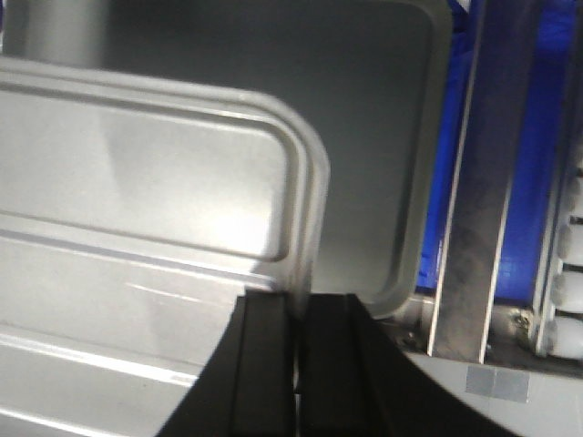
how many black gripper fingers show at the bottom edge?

There are two black gripper fingers.

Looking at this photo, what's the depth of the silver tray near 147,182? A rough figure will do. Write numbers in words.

thirteen centimetres

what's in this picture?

A wrist camera view of grey tray-like containers with rounded rims, next to a metal rail, blue strips and a row of white roller-like parts, with a black gripper at the bottom.

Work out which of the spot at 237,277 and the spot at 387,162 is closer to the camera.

the spot at 237,277

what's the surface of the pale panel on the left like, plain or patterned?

plain, with raised ridges

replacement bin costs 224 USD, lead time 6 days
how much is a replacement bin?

224 USD

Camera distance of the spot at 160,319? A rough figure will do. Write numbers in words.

fifteen centimetres

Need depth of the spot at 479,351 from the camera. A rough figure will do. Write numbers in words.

thirty-one centimetres

